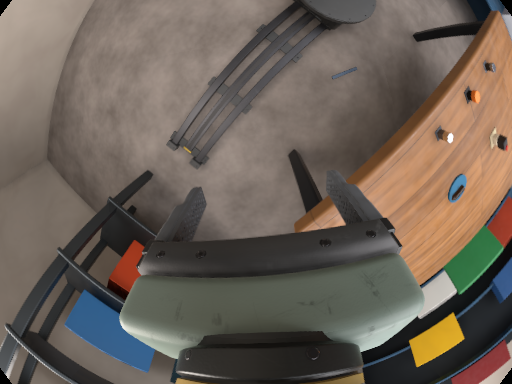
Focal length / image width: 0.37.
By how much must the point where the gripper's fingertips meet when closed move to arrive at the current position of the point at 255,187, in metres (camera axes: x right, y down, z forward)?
(-0.011, -0.026, 1.071)

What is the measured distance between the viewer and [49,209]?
3.333 ft

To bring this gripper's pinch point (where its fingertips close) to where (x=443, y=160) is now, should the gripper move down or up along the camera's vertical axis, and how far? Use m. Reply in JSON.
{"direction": "up", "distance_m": 0.088}

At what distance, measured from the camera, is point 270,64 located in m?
0.856

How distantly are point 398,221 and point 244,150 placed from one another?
0.901 m

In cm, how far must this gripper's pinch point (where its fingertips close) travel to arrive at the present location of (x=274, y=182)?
105.4

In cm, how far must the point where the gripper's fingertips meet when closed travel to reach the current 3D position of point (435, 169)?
54.6

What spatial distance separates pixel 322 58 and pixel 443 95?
2.455ft

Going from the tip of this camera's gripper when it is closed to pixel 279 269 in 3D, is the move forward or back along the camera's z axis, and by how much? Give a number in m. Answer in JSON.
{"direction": "back", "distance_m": 0.103}

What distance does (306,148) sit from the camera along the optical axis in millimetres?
1085

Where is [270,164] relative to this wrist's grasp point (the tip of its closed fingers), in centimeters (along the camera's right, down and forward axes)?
(8.3, -16.7, 98.7)

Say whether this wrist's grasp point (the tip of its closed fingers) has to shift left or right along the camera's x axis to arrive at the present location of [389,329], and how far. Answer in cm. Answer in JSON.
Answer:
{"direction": "right", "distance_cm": 3.4}

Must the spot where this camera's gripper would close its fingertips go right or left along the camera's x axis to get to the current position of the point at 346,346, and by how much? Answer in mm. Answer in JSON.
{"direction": "right", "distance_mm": 16}

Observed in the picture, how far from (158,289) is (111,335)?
0.924 m

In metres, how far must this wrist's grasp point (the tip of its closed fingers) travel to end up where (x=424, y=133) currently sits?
0.465

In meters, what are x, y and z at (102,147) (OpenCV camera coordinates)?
(-1.240, -0.359, 1.125)

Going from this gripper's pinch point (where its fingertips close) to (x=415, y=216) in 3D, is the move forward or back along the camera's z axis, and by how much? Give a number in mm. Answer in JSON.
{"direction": "forward", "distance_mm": 274}

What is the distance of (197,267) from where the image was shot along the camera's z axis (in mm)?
66

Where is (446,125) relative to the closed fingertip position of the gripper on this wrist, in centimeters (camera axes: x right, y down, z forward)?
(50.8, -17.7, 12.9)

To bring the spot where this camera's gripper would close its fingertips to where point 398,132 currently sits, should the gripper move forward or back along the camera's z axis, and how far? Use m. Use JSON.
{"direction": "forward", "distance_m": 0.203}
